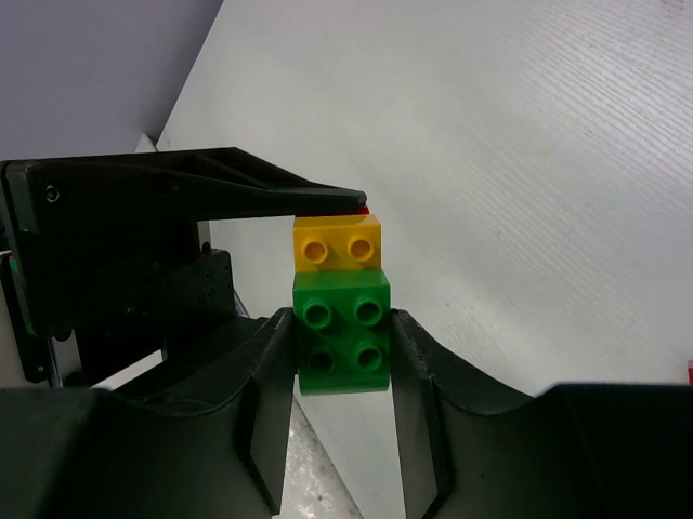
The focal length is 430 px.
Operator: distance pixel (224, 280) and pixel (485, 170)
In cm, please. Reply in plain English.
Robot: That's roughly 21.4 cm.
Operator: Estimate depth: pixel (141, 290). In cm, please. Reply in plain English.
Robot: Around 17.6 cm.
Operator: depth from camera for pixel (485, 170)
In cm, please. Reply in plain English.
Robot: The depth is 32.7 cm.
